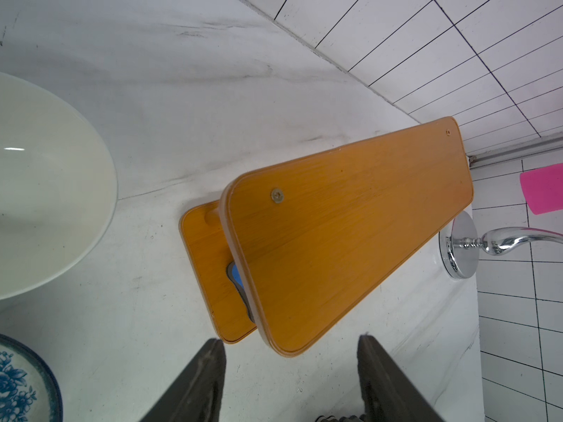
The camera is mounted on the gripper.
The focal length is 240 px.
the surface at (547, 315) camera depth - 52 centimeters
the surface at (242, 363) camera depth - 25 centimeters
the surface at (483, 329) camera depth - 61 centimeters
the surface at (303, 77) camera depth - 35 centimeters
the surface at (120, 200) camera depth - 21 centimeters
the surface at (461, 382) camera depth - 49 centimeters
